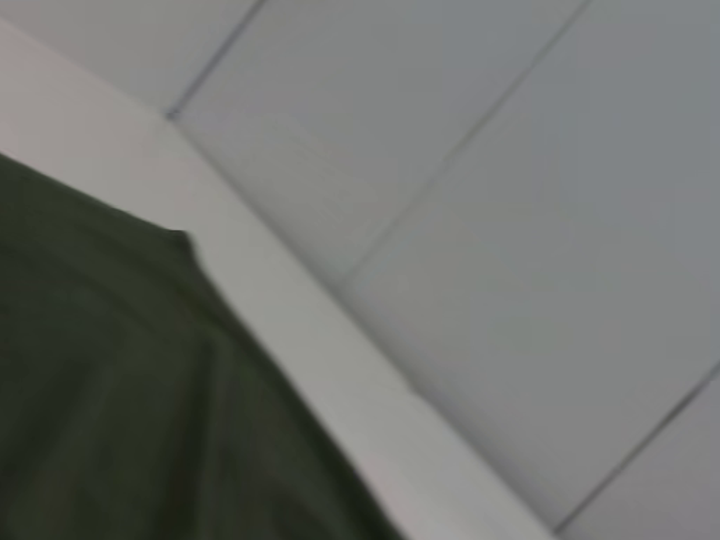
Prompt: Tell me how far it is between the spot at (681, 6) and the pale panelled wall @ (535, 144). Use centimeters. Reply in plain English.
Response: The Euclidean distance from the spot at (681, 6) to the pale panelled wall @ (535, 144) measures 22.2 cm.

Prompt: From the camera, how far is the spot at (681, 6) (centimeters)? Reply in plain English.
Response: The distance from the camera to the spot at (681, 6) is 99.6 cm.

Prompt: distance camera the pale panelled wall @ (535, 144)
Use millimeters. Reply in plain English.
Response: From where the picture was taken, the pale panelled wall @ (535, 144) is about 1040 mm away.

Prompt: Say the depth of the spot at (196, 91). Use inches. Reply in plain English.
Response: The camera is separated from the spot at (196, 91) by 50.8 in.

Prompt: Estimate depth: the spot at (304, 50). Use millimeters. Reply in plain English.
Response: Seen from the camera, the spot at (304, 50) lies at a depth of 1221 mm.

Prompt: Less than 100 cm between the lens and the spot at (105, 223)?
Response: Yes

